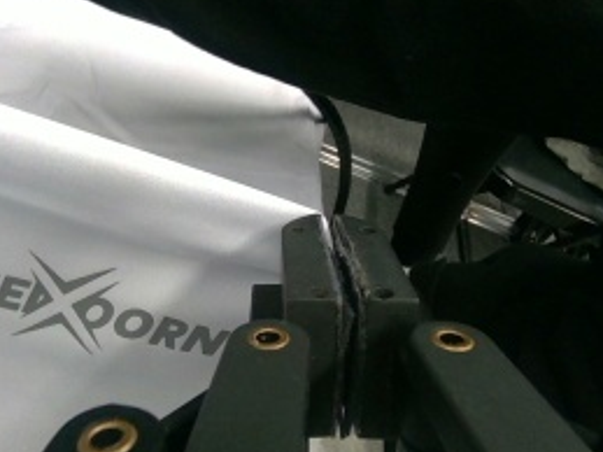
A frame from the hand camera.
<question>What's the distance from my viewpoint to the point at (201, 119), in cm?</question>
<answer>Roughly 32.2 cm.</answer>
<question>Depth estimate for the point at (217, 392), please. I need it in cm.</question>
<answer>Roughly 6.1 cm.</answer>
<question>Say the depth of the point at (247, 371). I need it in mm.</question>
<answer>Roughly 65 mm.</answer>
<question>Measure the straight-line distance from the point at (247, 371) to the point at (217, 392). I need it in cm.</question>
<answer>Roughly 0.5 cm.</answer>
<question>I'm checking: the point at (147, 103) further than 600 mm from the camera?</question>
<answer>No.</answer>
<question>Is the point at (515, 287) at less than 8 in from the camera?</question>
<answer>No.</answer>
